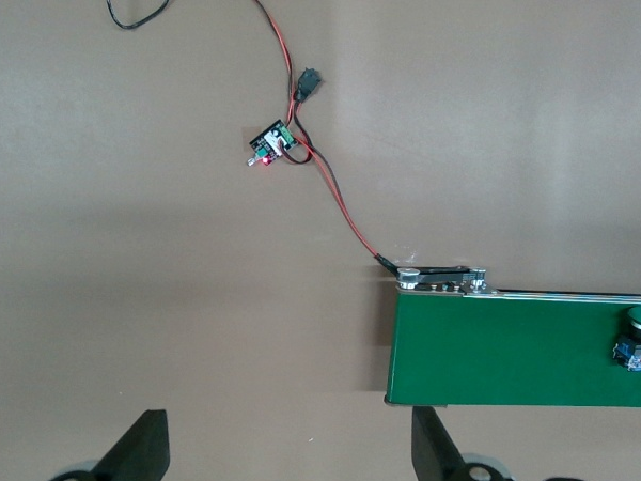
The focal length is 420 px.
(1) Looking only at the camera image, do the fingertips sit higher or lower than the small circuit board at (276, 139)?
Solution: lower
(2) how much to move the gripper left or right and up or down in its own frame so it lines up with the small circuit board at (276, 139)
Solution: left: 1.7 in; up: 7.1 in
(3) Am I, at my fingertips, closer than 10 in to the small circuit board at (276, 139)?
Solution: nope
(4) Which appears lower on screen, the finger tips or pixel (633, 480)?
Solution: pixel (633, 480)
